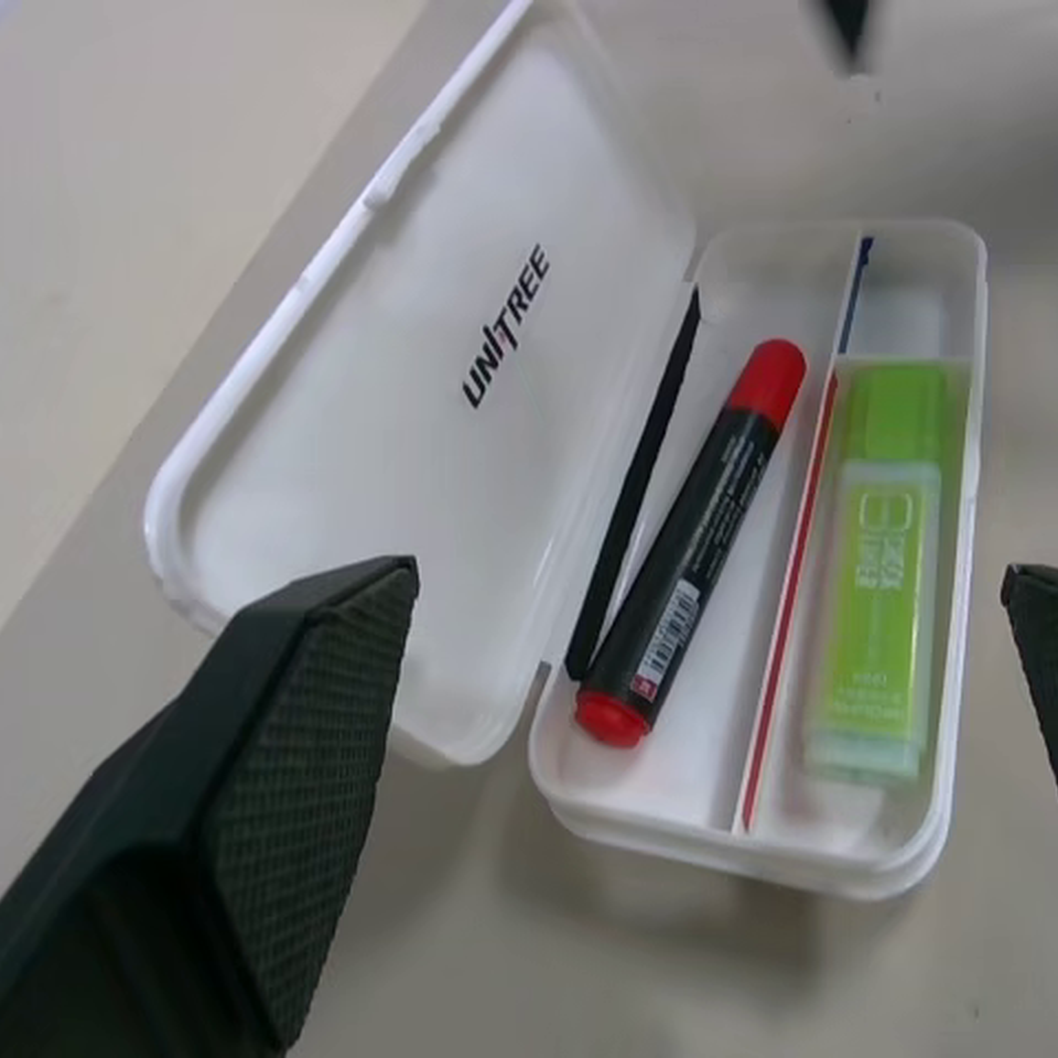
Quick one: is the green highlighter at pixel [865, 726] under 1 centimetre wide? no
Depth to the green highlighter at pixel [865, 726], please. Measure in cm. 17.2 centimetres
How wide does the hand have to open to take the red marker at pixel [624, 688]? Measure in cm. 1.7 centimetres
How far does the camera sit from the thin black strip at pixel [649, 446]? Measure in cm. 24.0 centimetres
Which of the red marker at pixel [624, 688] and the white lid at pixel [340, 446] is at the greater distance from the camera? the red marker
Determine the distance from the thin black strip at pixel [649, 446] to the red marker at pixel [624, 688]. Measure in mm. 80 millimetres
